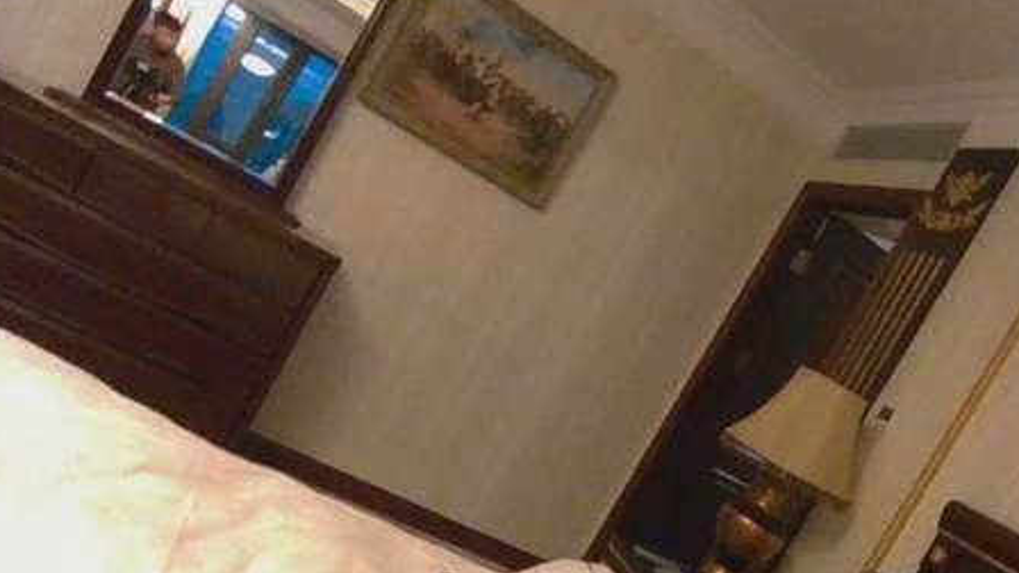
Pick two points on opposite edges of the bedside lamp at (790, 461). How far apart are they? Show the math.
Real size ≈ 59.5 cm
Edges: (714, 538), (859, 393)
Apparent size = √((859 - 714)² + (538 - 393)²) = 205 px
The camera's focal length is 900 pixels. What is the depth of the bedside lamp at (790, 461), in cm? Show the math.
Distance from the camera = focal length × real size / apparent size = 900 × 59.5 / 205 = 261.2 cm
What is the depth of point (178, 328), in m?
2.719
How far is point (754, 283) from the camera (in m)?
3.701
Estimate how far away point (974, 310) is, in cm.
261.2
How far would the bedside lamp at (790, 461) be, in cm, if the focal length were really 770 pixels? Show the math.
Distance from the camera = focal length × real size / apparent size = 770 × 59.5 / 205 = 223.5 cm
